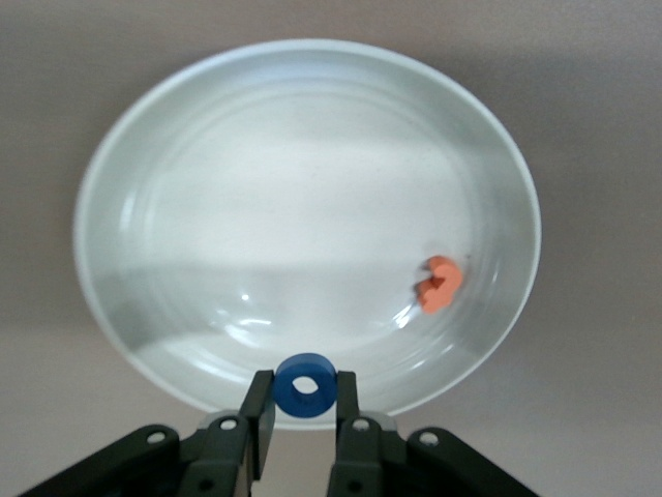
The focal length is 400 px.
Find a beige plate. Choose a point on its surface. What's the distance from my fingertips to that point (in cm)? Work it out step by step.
Where the fingertips would meet: at (307, 396), depth ≈ 16.4 cm
Beige plate: at (311, 197), depth ≈ 18.1 cm
Ahead = object depth - fingertip depth = 18.1 - 16.4 = 1.7 cm
Right of the fingertips ≈ 0.1 cm
Down from the fingertips ≈ -8.4 cm
Straight-line distance = √(ahead² + right² + down²) = √(1.7² + 0.1² + (-8.4)²) = 8.6 cm
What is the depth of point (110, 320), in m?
0.18
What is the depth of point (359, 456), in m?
0.10
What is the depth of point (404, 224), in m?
0.19
